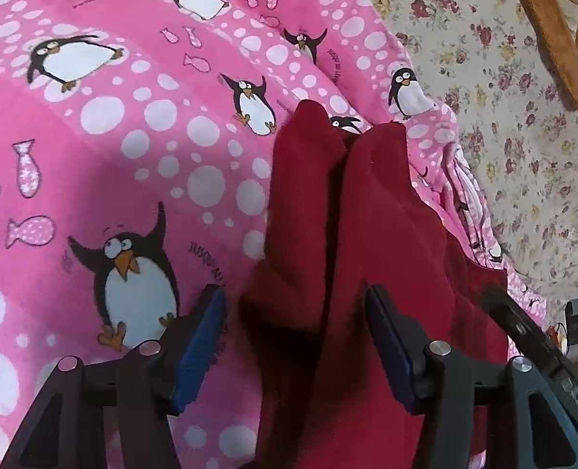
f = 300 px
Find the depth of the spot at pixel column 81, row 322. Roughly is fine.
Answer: 8 cm
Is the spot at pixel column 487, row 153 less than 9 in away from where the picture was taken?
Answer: nope
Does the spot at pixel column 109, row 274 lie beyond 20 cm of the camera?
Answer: nope
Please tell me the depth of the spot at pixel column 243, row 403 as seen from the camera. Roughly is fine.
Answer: 11 cm
